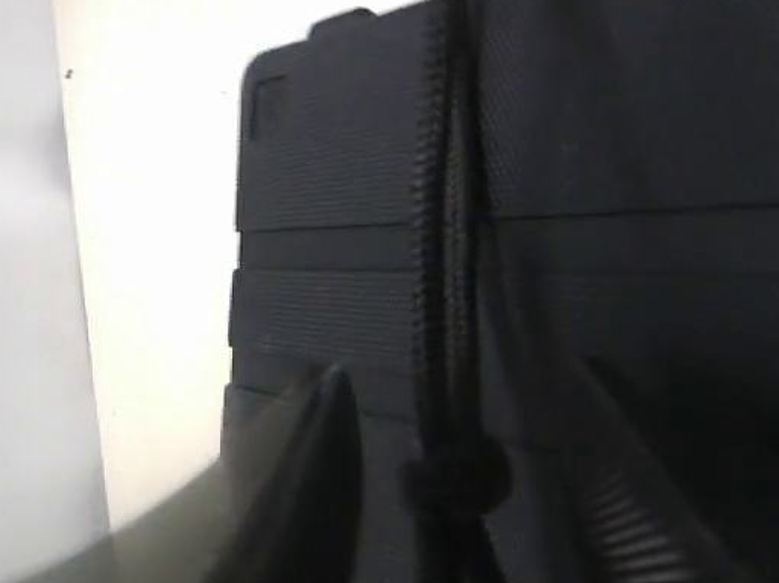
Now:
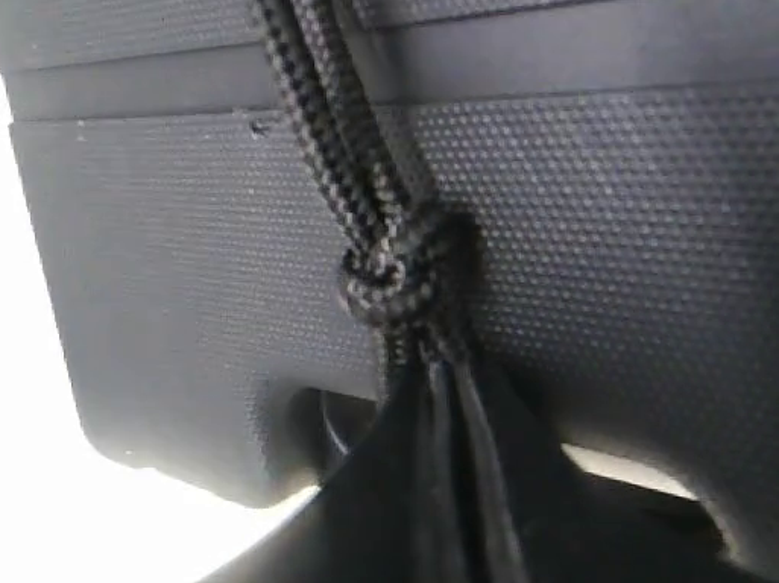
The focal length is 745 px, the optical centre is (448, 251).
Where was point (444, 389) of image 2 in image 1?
on the gripper
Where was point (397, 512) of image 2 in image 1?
on the gripper
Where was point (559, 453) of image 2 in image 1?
on the gripper
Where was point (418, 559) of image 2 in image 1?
on the gripper
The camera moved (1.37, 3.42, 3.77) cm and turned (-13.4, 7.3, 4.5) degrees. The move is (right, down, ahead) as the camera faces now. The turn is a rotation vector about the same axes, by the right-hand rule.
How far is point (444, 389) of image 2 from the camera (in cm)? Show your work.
Match in image 1: it moves with the camera, so can't triangulate
Depth by eye ≈ 10.3 cm
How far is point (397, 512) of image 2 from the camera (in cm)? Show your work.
Match in image 1: it moves with the camera, so can't triangulate
Depth by eye ≈ 7.3 cm
